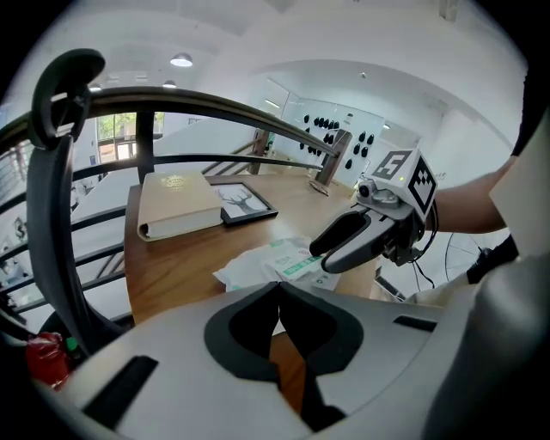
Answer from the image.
Need to know if pixel <249, 195> is further from the camera than pixel <312, 209>.
[a] No [b] Yes
=> [a] No
Depth reading at pixel <254, 204>?
[a] 952 millimetres [b] 359 millimetres [c] 1549 millimetres [d] 584 millimetres
=> [b] 359 millimetres
Checking: how far is pixel <254, 204> from pixel <223, 128>?
[a] 1932 millimetres [b] 288 millimetres [c] 1025 millimetres [d] 543 millimetres
=> [a] 1932 millimetres
Which sits closer to the camera, pixel <223, 128> or pixel <192, 281>, in this frame?
[a] pixel <192, 281> [b] pixel <223, 128>
=> [a] pixel <192, 281>
Which is further into the scene, pixel <274, 198> or pixel <226, 284>?
[a] pixel <226, 284> [b] pixel <274, 198>
=> [b] pixel <274, 198>
